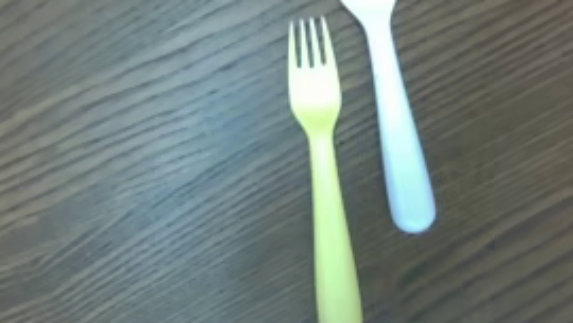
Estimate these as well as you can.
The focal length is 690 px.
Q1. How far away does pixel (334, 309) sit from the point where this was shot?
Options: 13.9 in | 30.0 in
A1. 13.9 in

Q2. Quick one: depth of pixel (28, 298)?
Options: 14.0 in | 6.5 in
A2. 14.0 in

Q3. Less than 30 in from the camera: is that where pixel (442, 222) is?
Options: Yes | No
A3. Yes

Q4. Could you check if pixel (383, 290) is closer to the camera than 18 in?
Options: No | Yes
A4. Yes

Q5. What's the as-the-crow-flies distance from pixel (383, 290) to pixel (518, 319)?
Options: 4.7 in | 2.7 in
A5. 2.7 in

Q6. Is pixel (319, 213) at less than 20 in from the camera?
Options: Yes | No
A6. Yes

